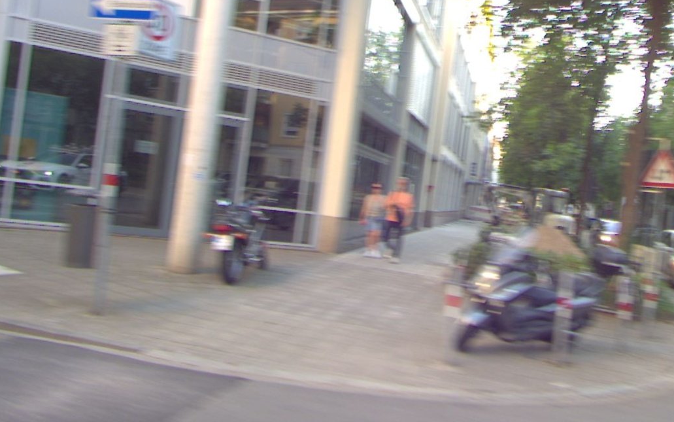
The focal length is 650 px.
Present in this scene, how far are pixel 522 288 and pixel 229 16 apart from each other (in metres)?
5.49

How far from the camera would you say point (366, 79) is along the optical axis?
49.4 ft

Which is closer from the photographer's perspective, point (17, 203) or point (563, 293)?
point (563, 293)

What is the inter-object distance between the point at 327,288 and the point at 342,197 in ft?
14.3

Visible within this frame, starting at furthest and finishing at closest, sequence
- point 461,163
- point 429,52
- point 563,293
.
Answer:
point 461,163
point 429,52
point 563,293

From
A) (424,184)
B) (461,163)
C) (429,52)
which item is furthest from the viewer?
(461,163)

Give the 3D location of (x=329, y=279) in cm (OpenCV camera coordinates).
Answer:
(-8, 102, 1009)

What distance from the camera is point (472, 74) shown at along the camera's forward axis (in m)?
41.7

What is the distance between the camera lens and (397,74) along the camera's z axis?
18.5m

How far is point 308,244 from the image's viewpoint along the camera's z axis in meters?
13.5

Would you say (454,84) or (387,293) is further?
(454,84)

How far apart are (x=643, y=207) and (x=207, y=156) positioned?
354 inches

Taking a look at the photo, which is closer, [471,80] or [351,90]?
[351,90]

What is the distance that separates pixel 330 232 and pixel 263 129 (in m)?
9.81

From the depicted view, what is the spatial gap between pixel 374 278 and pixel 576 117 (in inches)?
485

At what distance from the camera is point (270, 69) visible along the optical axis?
13.1 meters

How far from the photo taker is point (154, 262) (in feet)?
31.8

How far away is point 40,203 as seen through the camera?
12.1 m

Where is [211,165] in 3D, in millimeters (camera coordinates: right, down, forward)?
(-1708, -610, 9379)

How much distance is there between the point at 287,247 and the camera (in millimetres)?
13090

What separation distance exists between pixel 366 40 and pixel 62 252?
7.26 m

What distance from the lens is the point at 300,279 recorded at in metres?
9.78

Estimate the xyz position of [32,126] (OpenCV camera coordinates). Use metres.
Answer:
(-5.11, -1.39, 11.96)
